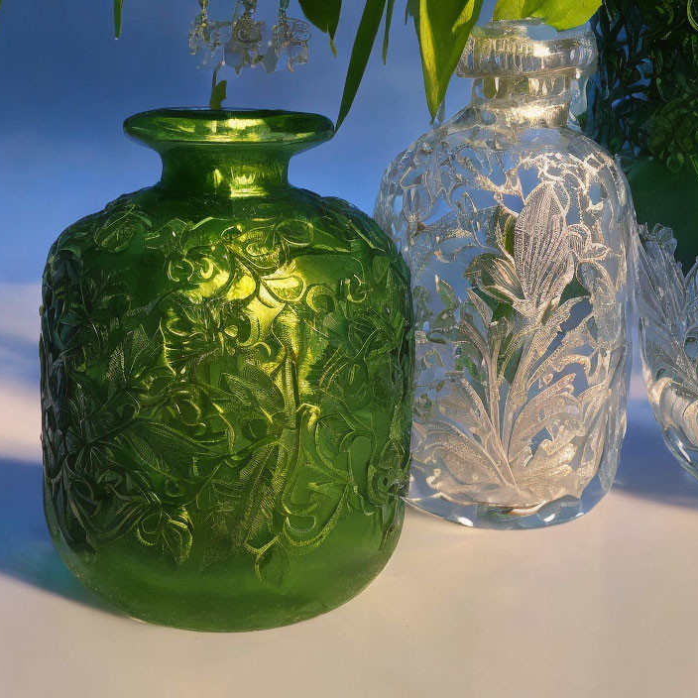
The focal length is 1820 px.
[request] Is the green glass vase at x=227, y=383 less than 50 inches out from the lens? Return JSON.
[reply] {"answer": true}
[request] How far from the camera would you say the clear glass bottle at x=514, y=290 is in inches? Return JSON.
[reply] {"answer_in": 26.2}
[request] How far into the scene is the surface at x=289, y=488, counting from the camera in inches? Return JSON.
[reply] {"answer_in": 23.5}
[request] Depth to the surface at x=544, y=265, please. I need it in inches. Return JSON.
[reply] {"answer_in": 26.1}
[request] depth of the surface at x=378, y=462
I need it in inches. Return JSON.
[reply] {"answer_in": 24.4}
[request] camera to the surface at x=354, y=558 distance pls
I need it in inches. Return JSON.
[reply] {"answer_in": 24.4}
